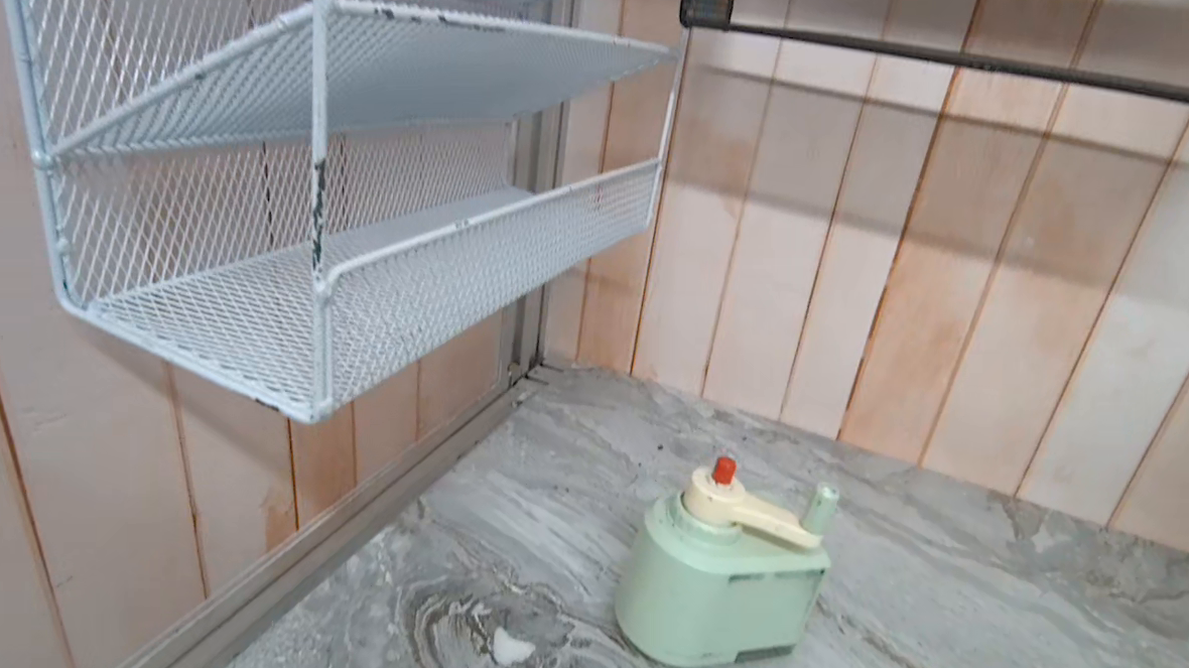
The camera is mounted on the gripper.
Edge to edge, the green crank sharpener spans nine centimetres.
